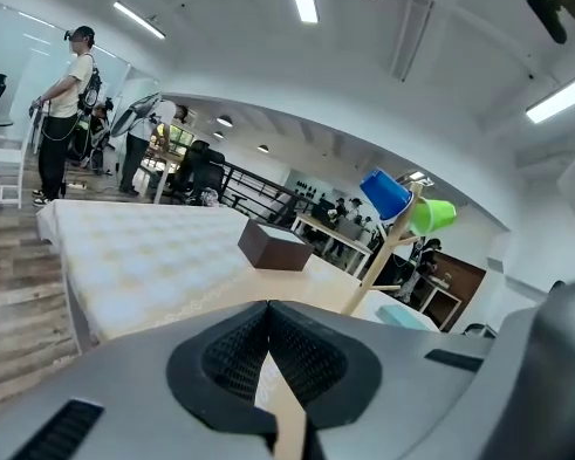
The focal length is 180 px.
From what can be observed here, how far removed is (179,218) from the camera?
50.8cm

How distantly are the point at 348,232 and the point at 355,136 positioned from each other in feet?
5.31

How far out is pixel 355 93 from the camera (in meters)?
2.52

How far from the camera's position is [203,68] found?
302.6cm

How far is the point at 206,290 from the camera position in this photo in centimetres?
29.8

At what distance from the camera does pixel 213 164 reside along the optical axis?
225.7 cm

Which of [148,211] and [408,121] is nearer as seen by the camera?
[148,211]

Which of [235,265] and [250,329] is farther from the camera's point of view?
[235,265]

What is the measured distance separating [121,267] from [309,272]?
0.55 metres

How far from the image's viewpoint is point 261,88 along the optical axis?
2.88 m

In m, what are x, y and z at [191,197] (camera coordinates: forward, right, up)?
(1.881, -1.128, 0.380)

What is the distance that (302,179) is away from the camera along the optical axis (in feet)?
15.57

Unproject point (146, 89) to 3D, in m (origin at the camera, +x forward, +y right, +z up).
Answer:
(3.059, -3.726, 3.810)

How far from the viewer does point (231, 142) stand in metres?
4.97

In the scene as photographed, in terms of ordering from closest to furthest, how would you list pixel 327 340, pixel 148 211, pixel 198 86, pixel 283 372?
pixel 327 340 → pixel 283 372 → pixel 148 211 → pixel 198 86

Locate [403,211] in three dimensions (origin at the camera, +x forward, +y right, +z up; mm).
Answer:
(277, 197, 29)

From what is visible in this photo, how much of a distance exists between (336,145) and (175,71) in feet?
16.30

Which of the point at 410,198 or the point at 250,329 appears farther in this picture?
the point at 410,198

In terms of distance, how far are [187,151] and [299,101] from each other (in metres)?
2.17

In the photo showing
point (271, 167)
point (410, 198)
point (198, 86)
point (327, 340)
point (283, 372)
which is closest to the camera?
point (327, 340)

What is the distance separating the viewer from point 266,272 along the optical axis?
1.579 ft

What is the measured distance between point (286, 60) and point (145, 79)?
3842 millimetres

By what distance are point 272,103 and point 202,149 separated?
174.8 cm
